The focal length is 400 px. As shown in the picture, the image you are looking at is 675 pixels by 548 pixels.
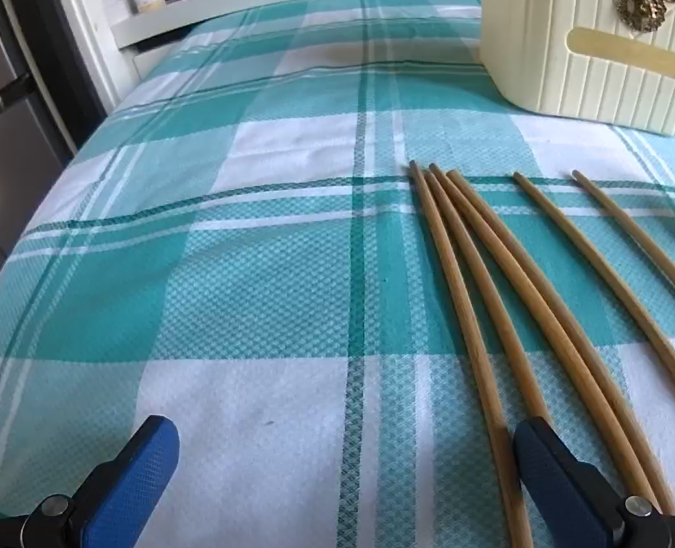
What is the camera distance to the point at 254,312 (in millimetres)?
145

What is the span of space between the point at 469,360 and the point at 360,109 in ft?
0.588

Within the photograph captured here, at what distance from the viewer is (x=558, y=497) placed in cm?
7.2

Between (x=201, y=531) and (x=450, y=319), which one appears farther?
(x=450, y=319)

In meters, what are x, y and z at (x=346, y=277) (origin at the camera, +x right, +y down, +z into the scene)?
(0.004, 0.001, 0.151)

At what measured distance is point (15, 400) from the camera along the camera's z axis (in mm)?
130

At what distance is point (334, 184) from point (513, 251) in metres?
0.089

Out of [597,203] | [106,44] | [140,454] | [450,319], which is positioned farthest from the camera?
[106,44]

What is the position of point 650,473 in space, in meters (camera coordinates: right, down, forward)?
(0.097, 0.059, 0.084)

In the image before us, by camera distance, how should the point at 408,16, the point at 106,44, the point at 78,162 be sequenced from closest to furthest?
1. the point at 78,162
2. the point at 408,16
3. the point at 106,44

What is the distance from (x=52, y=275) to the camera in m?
0.180

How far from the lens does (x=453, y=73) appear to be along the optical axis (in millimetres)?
272

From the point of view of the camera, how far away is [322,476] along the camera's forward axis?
104 millimetres

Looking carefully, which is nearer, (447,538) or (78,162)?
(447,538)

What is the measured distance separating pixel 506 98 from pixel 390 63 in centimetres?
10.6

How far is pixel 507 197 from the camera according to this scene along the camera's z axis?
17.2 cm

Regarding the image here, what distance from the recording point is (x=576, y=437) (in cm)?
9.9

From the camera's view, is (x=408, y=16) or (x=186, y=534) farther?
(x=408, y=16)

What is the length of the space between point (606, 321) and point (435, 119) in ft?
0.504

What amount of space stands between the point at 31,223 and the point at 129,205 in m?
0.098

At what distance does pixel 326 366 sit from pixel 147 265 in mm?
101

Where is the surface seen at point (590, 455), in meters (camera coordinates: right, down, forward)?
(0.077, 0.054, 0.095)

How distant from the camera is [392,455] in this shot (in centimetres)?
10.6
